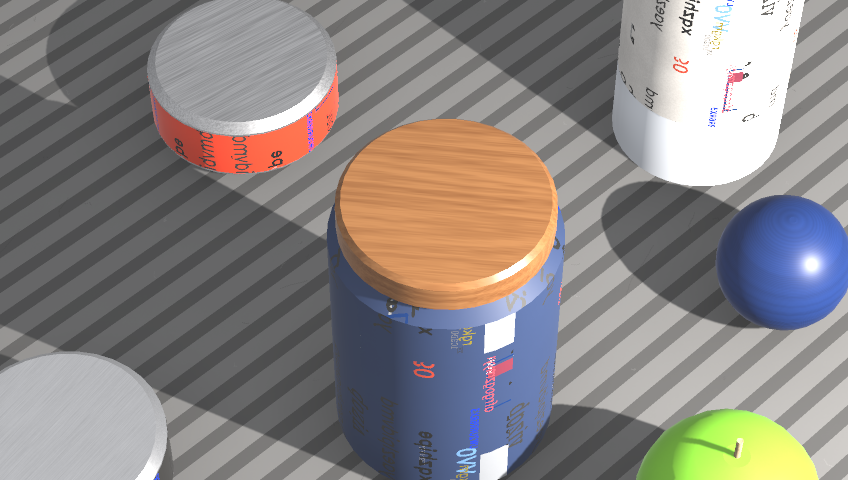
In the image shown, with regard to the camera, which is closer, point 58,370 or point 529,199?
point 529,199

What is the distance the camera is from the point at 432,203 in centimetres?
78.9

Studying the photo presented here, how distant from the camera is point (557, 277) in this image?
0.80 meters

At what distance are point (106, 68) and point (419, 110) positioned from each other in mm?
149

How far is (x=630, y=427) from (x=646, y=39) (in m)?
0.16

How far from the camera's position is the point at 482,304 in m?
0.78

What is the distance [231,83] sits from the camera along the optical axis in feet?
3.15

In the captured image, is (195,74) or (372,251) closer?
(372,251)

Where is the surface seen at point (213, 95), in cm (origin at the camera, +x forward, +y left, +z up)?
(95.7, 9.3, 6.4)

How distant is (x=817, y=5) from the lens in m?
1.04

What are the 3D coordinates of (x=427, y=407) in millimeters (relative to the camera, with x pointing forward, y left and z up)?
(819, -1, -63)

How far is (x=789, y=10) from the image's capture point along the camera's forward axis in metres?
0.90

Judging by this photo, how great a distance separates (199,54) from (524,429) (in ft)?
0.80

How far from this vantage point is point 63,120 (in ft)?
3.27

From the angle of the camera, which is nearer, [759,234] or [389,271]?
[389,271]

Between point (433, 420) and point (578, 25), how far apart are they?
10.90 inches

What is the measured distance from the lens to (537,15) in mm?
1036
